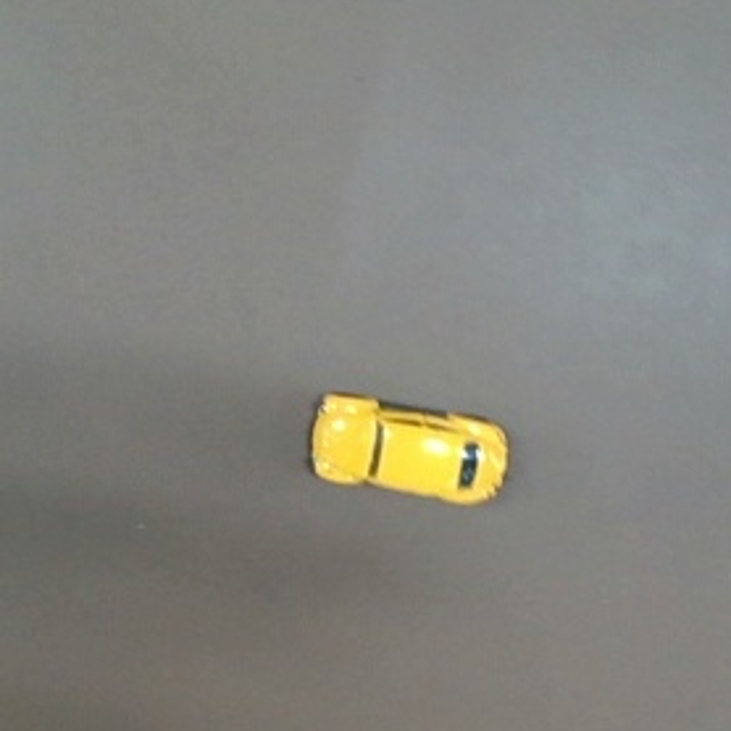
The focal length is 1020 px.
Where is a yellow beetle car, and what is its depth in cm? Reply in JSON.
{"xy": [440, 456], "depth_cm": 53.1}
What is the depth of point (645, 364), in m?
0.56
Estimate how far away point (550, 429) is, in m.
0.56
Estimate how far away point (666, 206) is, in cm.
53.9
